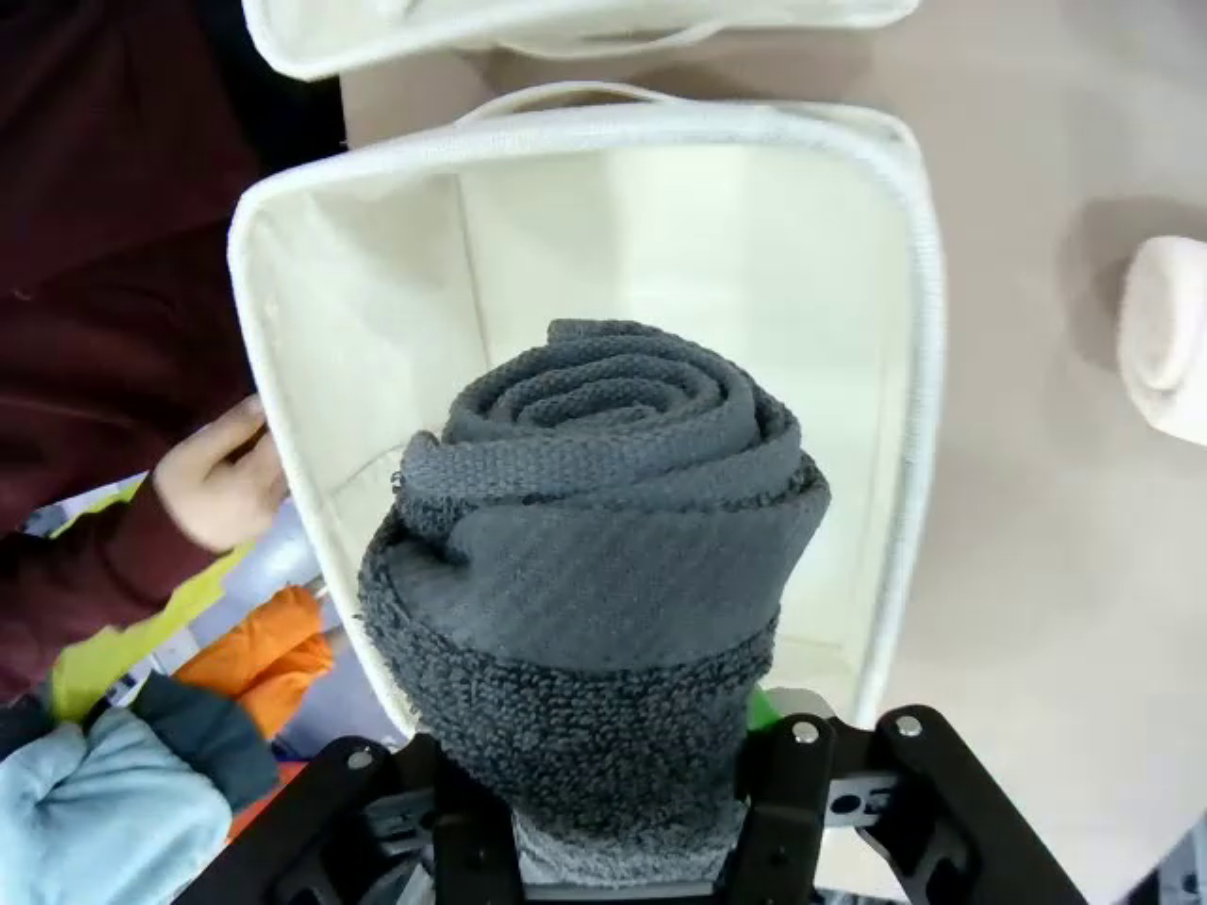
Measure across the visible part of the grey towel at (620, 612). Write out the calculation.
Physical size ≈ 6.1 cm
Edges: (372, 544), (771, 654)
Size in the image = √((771 − 372)² + (654 − 544)²) = 414 px
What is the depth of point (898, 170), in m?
0.123
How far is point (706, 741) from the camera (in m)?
0.097
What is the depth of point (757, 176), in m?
0.257
